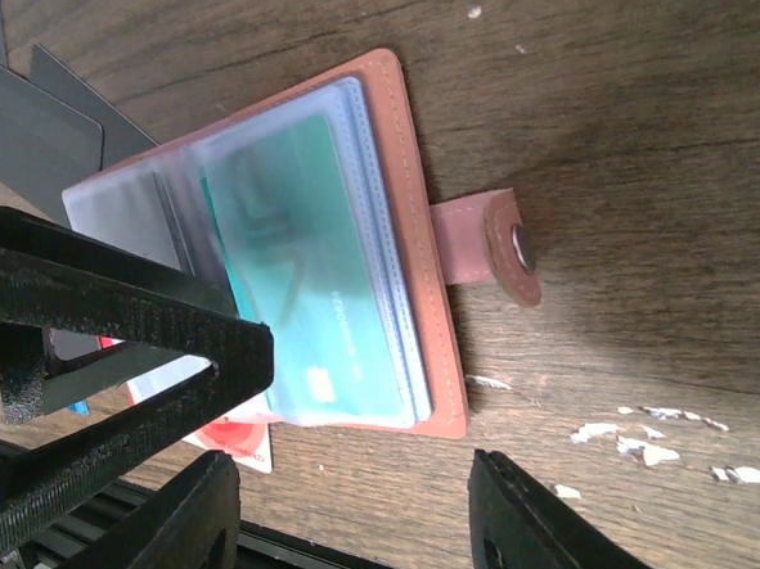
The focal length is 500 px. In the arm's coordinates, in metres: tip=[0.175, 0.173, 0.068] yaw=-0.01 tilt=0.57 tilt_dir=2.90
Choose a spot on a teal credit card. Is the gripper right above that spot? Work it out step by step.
Teal credit card: pixel (275, 190)
Where the gripper would land: (453, 378)
Error right in the image ≈ -0.053 m
Error up in the image ≈ 0.047 m
Image right, in the arm's axes = (cos(yaw), sin(yaw)) = (cos(-0.01), sin(-0.01)) = (1.000, -0.010)
Image up, in the arm's axes = (-sin(yaw), cos(yaw)) = (0.010, 1.000)
Move = error right × image right + error up × image up = -0.053 × (1.000, -0.010) + 0.047 × (0.010, 1.000) = (-0.053, 0.048) m
Target = tip + move = (0.175, 0.173) + (-0.053, 0.048) = (0.122, 0.221) m
Distance to move = √((-0.053)² + 0.048²) = 0.072 m
Lined up (within 0.02 m)? 0.072 ≥ 0.02, so no
